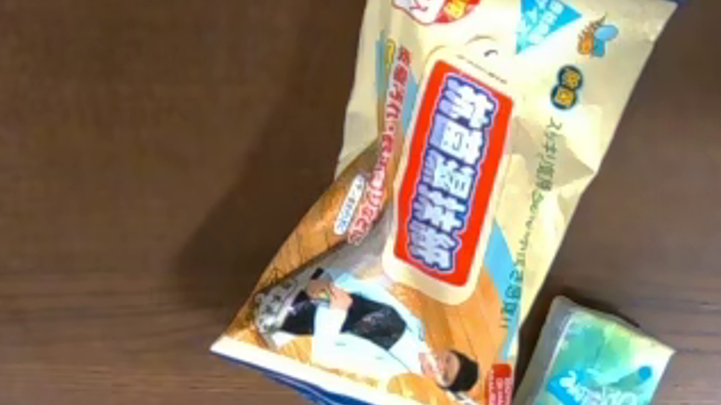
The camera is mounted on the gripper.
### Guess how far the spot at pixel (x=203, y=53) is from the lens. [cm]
32.1 cm

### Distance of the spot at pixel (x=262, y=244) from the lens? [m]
0.328 m

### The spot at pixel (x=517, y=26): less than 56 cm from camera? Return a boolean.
true

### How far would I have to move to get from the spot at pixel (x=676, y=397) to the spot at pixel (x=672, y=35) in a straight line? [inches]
6.7 in

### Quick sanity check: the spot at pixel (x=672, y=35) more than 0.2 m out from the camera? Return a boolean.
true

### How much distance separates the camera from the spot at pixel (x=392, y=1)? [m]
0.291 m

